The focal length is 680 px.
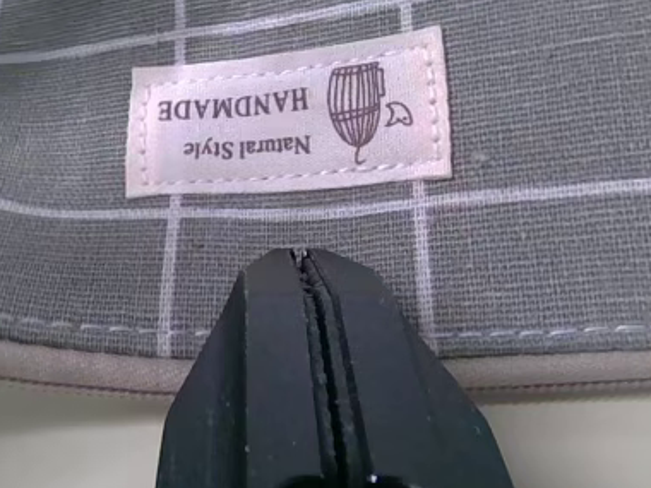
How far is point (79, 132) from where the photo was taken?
0.367ft

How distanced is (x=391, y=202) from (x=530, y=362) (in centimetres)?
2.9

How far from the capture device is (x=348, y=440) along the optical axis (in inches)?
2.50

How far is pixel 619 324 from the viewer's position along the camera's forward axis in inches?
3.50

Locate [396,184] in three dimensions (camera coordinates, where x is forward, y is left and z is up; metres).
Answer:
(0.102, -0.010, 0.009)

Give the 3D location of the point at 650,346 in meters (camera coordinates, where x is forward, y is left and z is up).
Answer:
(0.087, -0.039, -0.012)

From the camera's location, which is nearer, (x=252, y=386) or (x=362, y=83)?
(x=252, y=386)

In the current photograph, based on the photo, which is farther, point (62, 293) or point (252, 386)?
point (62, 293)

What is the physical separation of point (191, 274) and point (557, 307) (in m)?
0.05

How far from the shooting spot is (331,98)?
4.21 inches

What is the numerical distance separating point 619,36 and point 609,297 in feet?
0.13

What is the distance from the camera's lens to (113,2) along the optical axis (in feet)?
0.39

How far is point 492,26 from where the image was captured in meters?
0.11

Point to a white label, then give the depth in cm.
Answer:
(286, 110), 10.8 cm

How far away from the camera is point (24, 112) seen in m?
0.12

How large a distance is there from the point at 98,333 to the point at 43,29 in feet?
0.20

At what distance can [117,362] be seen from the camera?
0.307ft
